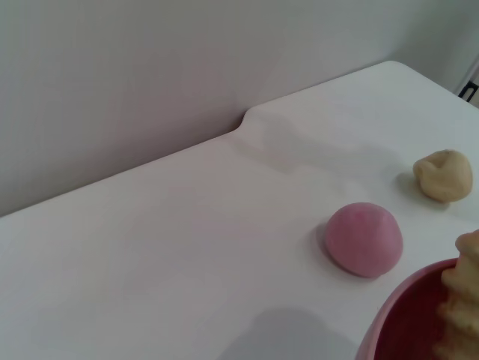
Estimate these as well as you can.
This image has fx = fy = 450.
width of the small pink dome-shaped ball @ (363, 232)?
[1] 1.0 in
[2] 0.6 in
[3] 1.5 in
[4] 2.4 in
4

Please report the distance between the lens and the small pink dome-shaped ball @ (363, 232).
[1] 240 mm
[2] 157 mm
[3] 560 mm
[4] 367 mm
4

